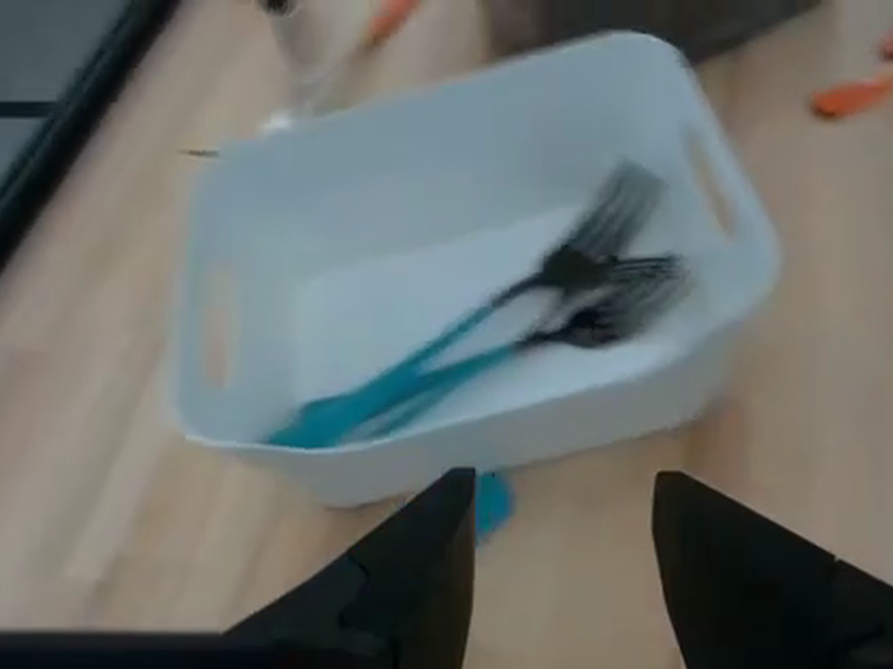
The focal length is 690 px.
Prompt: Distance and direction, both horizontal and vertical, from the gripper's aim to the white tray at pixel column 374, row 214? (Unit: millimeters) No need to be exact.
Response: It needs 75 mm to the left and 23 mm up.

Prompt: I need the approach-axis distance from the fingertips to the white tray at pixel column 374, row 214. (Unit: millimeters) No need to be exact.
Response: Looks like 227 mm.

